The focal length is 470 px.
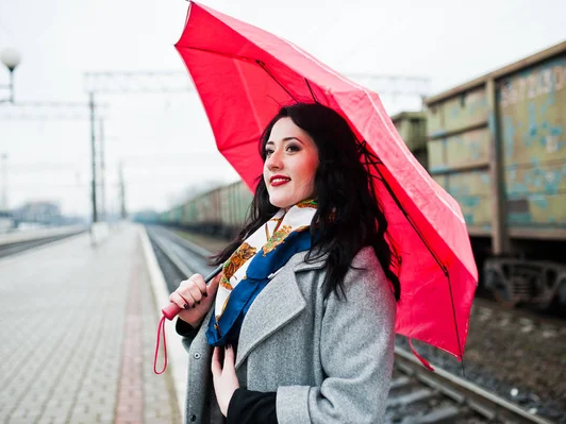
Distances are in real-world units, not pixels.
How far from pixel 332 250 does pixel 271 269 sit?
21 centimetres

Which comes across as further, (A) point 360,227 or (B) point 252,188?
(B) point 252,188

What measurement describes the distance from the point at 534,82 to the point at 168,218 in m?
66.5

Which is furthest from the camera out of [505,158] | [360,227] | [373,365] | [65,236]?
[65,236]

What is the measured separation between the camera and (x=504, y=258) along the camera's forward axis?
6.80 m

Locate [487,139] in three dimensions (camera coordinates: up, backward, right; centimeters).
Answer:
(99, -640, 279)

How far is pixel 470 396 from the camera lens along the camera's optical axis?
4.09 m

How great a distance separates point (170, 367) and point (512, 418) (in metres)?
3.36

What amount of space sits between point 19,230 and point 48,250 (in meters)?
35.2

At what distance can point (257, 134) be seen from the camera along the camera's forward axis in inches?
85.9

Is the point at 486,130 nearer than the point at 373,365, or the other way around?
the point at 373,365

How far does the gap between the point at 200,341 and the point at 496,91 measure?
5912 mm

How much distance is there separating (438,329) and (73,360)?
5225mm

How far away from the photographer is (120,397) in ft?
14.6

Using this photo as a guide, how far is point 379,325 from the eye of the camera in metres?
1.28

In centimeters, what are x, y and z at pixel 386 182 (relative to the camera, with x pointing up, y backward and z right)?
(10, -159, 35)

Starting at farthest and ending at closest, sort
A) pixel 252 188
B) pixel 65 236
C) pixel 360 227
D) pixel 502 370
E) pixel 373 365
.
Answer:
1. pixel 65 236
2. pixel 502 370
3. pixel 252 188
4. pixel 360 227
5. pixel 373 365

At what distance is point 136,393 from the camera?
4544mm

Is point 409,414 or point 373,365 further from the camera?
point 409,414

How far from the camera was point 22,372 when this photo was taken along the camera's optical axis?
525 cm

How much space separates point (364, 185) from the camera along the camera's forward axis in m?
1.53

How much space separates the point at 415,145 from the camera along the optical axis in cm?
846

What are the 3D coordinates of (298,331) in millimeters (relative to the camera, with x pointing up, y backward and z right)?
(-342, -1353, 44)
